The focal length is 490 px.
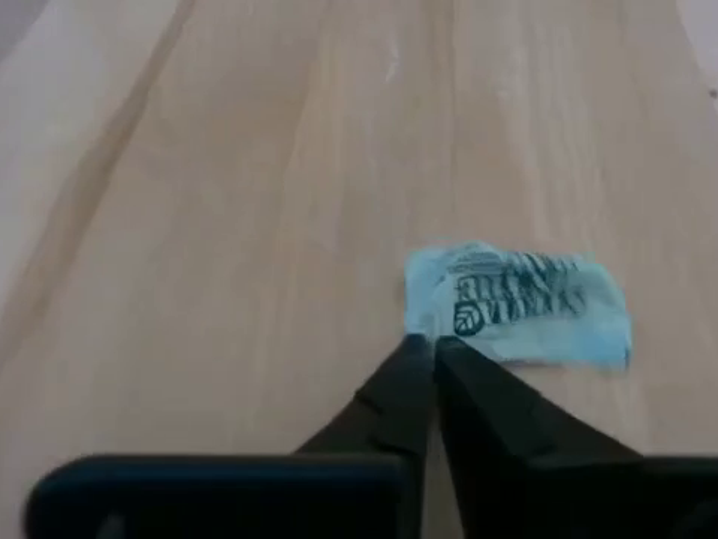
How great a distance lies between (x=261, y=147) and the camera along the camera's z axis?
130 millimetres

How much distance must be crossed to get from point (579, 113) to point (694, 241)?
0.168 ft

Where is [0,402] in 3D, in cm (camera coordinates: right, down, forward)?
(-6.8, 2.5, 9.5)

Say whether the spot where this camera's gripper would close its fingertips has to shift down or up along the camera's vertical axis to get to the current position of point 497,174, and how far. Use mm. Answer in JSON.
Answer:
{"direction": "up", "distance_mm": 45}

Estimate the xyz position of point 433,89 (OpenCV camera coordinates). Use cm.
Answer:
(2.3, -5.5, 14.7)

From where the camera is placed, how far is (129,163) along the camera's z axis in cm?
12.4

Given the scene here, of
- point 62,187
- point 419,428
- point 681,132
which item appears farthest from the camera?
point 681,132

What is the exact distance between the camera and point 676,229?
12.7 centimetres

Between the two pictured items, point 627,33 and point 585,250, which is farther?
point 627,33

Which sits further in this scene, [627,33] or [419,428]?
[627,33]

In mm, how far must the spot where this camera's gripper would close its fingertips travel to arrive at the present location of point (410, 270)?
20

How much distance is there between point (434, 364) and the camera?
94 mm

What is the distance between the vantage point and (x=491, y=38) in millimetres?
161

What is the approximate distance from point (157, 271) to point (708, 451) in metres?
0.125

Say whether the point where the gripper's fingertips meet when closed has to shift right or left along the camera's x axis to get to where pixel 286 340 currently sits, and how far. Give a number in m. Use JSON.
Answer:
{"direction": "left", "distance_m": 0.031}

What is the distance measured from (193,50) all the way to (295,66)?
3.1cm

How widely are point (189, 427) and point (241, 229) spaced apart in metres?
0.046

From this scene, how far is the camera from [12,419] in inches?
3.66

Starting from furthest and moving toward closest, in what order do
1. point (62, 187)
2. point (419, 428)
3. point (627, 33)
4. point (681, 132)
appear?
1. point (627, 33)
2. point (681, 132)
3. point (62, 187)
4. point (419, 428)

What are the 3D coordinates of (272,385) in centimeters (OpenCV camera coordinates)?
(-1.7, 2.4, 9.9)

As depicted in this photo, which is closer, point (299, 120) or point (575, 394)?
point (575, 394)

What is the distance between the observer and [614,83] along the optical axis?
6.11 inches

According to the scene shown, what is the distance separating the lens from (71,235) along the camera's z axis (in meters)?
0.113

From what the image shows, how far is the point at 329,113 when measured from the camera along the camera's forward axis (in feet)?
0.453

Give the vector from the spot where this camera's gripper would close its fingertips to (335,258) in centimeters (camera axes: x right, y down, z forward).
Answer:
(-2.1, -2.2, 0.7)
